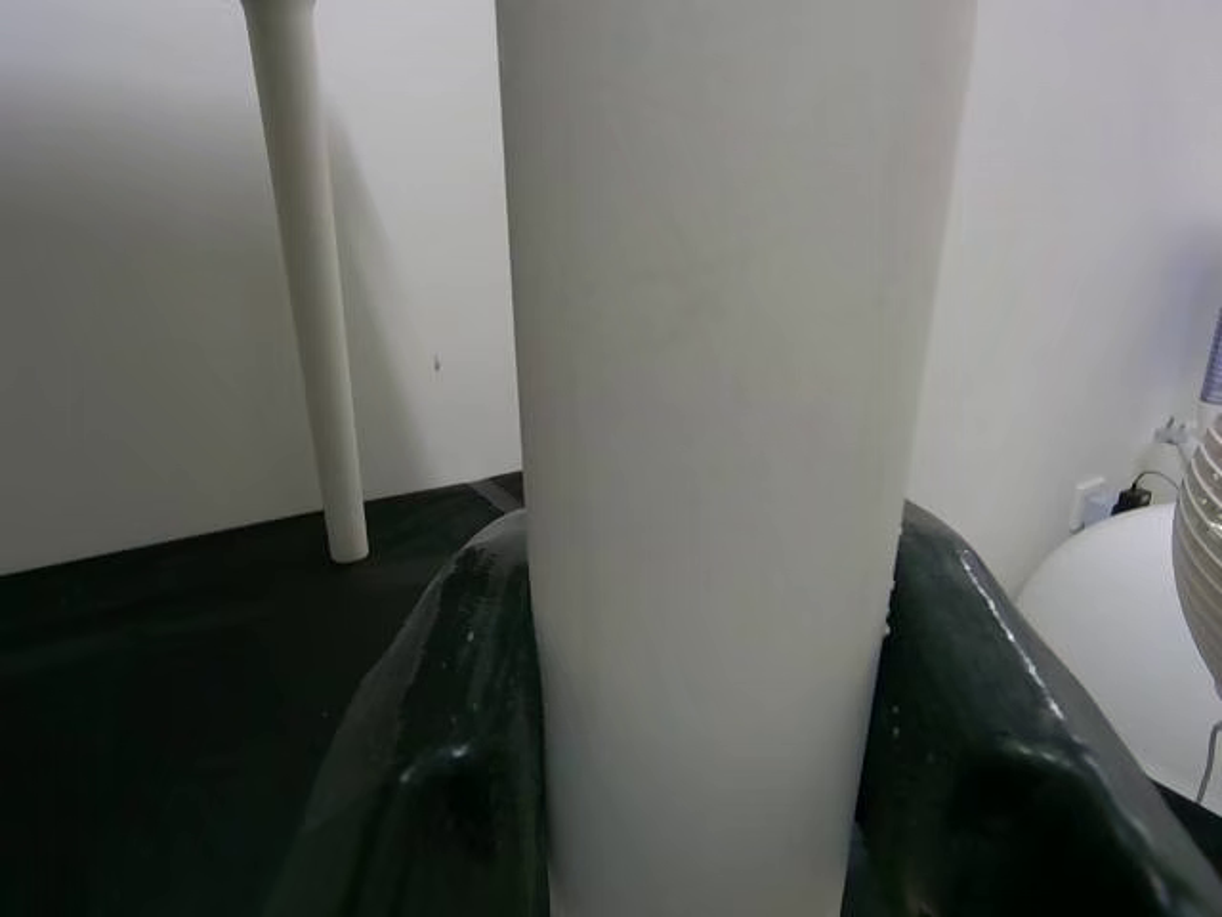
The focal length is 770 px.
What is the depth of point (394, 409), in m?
0.622
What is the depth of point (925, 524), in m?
0.070
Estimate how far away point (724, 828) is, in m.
0.065
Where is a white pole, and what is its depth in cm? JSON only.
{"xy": [728, 163], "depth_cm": 5.3}
